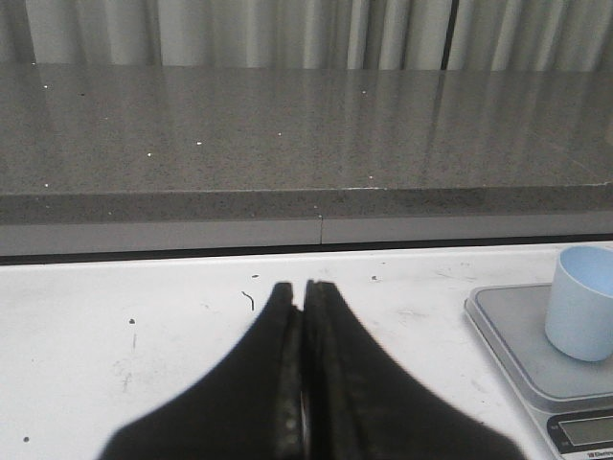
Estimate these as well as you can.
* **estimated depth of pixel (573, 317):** 41.1 centimetres.
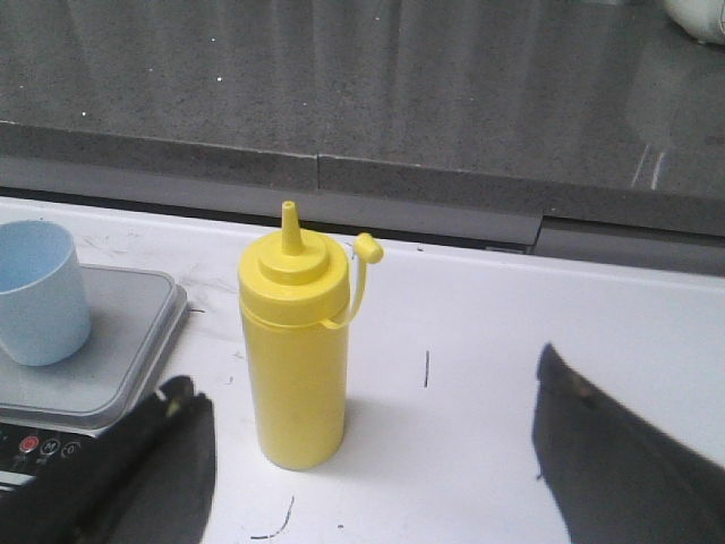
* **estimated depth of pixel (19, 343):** 37.9 centimetres.
